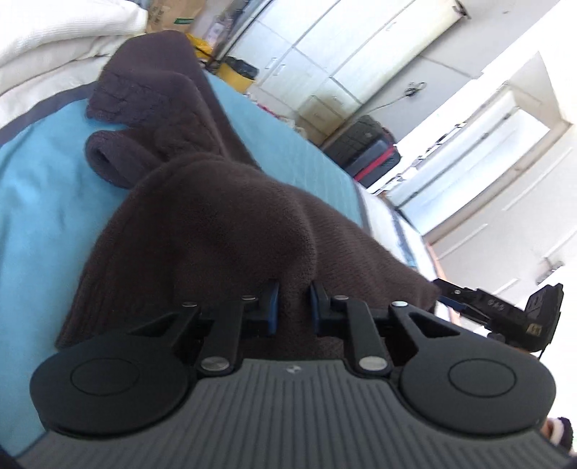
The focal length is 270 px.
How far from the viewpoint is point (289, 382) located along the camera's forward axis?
57mm

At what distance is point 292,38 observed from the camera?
143.6cm

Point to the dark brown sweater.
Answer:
[216, 223]

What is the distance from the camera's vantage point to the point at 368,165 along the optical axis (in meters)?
1.276

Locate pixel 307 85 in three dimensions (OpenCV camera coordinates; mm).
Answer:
(106, -990, 1717)

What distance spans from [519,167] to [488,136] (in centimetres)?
76.5

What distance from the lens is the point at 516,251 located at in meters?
1.558

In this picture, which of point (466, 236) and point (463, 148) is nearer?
point (466, 236)

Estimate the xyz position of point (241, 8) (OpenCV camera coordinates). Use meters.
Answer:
(-0.321, -1.386, 1.289)

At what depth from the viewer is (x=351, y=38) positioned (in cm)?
148.3

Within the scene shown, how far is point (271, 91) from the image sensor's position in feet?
5.576

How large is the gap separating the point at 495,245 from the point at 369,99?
5.052 feet

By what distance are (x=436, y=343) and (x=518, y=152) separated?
3.082 m

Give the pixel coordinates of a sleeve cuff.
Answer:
(104, 158)

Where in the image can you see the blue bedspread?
(39, 202)

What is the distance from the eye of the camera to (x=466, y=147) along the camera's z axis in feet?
8.334

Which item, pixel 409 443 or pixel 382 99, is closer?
pixel 409 443

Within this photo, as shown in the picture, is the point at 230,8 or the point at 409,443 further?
the point at 230,8

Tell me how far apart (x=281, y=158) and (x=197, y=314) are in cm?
41.3

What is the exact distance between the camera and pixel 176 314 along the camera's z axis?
87 millimetres
